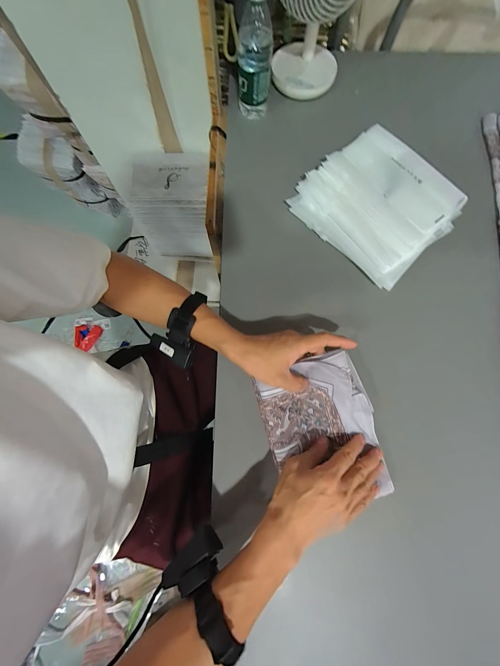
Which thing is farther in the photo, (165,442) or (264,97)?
(264,97)

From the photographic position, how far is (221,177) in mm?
502

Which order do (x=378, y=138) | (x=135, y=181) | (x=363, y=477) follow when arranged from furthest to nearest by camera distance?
(x=135, y=181)
(x=378, y=138)
(x=363, y=477)

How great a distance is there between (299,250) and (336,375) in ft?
0.745

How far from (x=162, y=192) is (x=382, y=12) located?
0.805 metres

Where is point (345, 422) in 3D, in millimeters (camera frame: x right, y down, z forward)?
(134, 126, 353)

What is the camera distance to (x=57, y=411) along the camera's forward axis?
0.927 feet

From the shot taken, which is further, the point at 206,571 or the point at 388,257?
the point at 388,257

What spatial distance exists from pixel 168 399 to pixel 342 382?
0.327 meters

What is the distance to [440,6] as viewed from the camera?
628 mm

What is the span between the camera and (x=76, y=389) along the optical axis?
0.297m

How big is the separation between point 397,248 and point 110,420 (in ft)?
1.748

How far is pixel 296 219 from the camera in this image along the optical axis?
17.54 inches

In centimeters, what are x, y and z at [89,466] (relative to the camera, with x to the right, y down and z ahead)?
(-20.3, 16.9, 31.8)

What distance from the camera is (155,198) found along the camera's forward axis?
2.038 feet

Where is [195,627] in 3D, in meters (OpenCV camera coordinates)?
(-0.054, 0.290, 0.247)

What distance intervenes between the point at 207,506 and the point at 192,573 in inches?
5.12

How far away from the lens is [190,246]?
0.779 m

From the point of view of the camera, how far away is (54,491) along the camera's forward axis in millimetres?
266

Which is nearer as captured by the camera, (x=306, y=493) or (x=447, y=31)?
(x=306, y=493)

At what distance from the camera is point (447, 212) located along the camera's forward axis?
453 millimetres

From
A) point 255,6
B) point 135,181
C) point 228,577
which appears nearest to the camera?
point 228,577

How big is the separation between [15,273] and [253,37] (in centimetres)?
53.4
